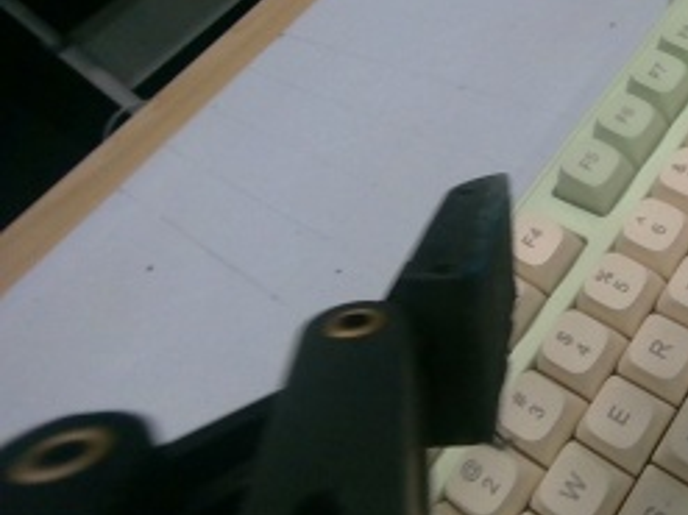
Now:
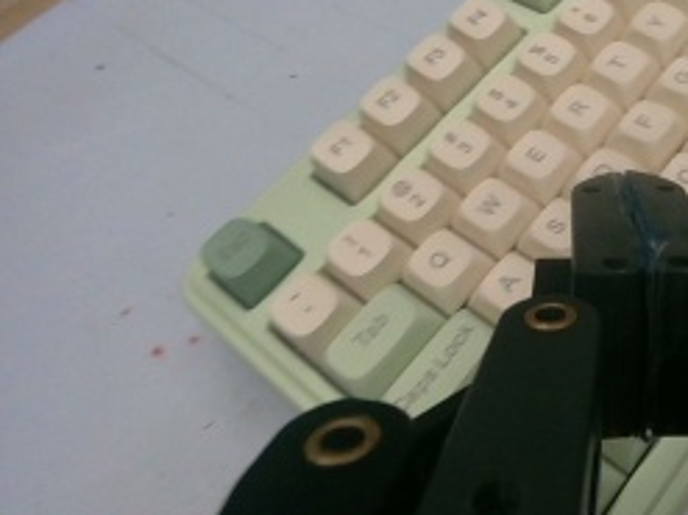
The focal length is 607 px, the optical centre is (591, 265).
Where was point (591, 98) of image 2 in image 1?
[674, 335]
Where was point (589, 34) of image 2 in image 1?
[660, 251]
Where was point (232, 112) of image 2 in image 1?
[280, 317]
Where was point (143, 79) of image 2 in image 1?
[191, 280]
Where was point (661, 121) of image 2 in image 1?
out of view
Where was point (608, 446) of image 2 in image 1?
out of view
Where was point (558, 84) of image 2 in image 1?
[633, 316]
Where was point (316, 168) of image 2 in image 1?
hidden
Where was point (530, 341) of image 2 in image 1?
on the gripper
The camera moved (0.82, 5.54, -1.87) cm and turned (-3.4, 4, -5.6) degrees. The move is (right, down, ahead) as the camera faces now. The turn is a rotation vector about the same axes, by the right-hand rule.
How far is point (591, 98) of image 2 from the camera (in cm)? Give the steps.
Match in image 1: (674, 335)
Lens distortion: small
With the camera's turn undone = (674, 335) rotated by (3.4, -4, 5.6) degrees = (626, 304)
Parallax in y = 304 - 98 = 206 px
Pixels from centre = 304 - 265 = 39 px
Depth = (focal length * move down - pixels from centre * move ahead) / parallax = (607 * 5.54 - 39 * (-1.87)) / 206 = (3362.78 - (-72.93)) / 206 = 3435.71 / 206 = 16.7 cm
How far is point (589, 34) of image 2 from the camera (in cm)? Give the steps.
Match in image 1: (660, 251)
Lens distortion: small
With the camera's turn undone = (660, 251) rotated by (3.4, -4, 5.6) degrees = (620, 220)
Parallax in y = 220 - 34 = 186 px
Pixels from centre = 220 - 265 = -45 px
Depth = (focal length * move down - pixels from centre * move ahead) / parallax = (607 * 5.54 - (-45) * (-1.87)) / 186 = (3362.78 - 84.15) / 186 = 3278.63 / 186 = 17.6 cm
